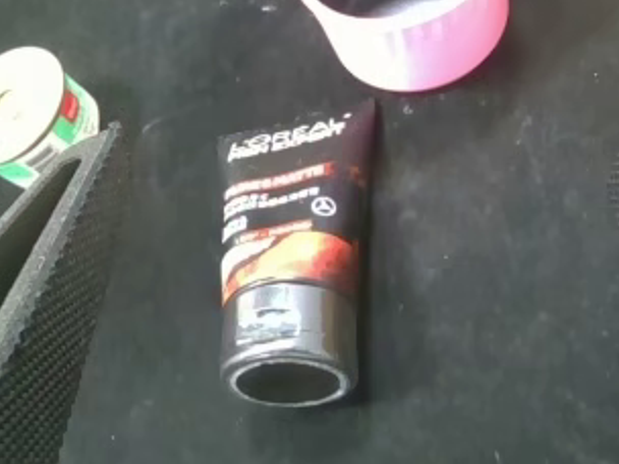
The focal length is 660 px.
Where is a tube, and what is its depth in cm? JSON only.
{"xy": [296, 165], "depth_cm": 27.5}
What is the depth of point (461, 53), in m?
0.273
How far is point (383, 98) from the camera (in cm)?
29.8
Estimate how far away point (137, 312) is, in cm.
29.4
